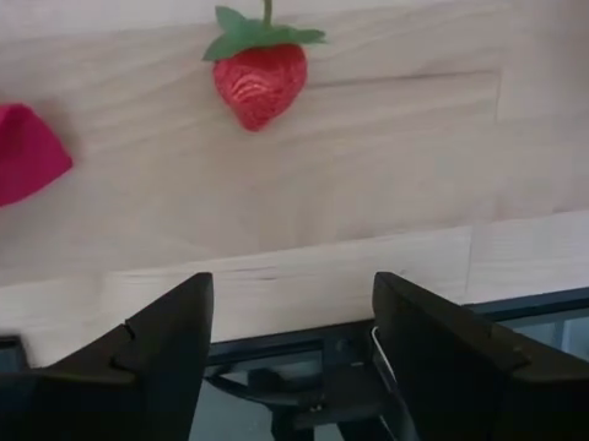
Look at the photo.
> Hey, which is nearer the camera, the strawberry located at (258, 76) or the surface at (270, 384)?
the strawberry located at (258, 76)
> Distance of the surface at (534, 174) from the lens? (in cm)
19.2 cm
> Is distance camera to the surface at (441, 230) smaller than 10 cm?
no
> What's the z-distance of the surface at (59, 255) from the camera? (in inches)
6.3 in
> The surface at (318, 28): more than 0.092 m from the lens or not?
yes
